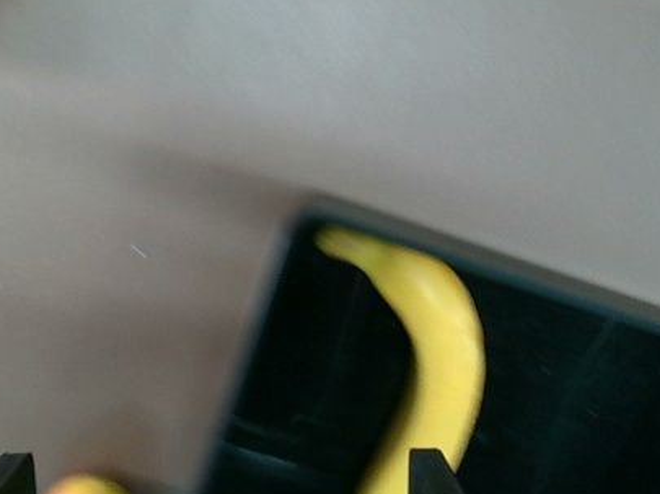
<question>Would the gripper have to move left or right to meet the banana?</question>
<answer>Right</answer>
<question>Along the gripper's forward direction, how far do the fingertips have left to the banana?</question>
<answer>0.166 metres</answer>
